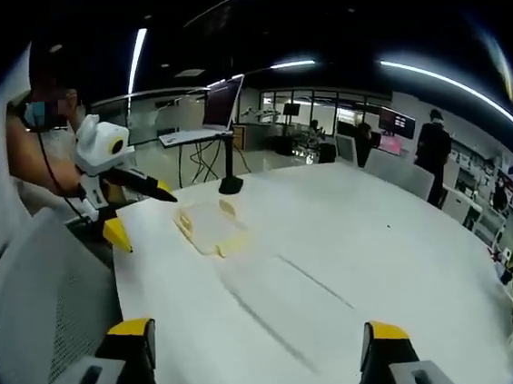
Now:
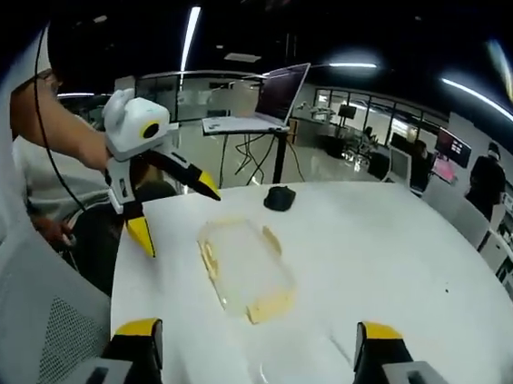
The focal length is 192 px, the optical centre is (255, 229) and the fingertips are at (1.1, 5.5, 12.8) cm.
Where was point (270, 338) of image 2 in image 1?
[236, 264]
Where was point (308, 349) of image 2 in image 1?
[266, 267]
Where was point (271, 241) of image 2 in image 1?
[227, 208]
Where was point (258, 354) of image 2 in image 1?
[229, 275]
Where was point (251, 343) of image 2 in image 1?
[223, 269]
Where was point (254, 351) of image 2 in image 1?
[226, 274]
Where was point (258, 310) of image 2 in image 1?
[224, 247]
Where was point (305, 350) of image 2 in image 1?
[264, 268]
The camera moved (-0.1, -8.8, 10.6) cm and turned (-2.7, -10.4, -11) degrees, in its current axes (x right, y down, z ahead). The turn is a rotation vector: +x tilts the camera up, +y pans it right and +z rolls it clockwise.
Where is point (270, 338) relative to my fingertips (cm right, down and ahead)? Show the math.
In image 1: (236, 264)
Lens distortion: too large to triangulate
Depth by eye: about 19.8 cm
Right of the camera: about 1.7 cm
Down from the camera: about 12.7 cm
Offset = (right, down, depth) - fingertips = (1.7, 12.7, 19.8) - (1.1, 5.5, 12.8) = (0.6, 7.2, 7.0) cm
Between the fingers? no
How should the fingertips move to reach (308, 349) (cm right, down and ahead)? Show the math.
In image 1: (266, 267)
Lens distortion: too large to triangulate
Depth by eye: about 18.8 cm
Right of the camera: about 6.2 cm
Down from the camera: about 14.1 cm
Offset = (right, down, depth) - fingertips = (6.2, 14.1, 18.8) - (1.1, 5.5, 12.8) = (5.1, 8.6, 6.0) cm
Between the fingers? no
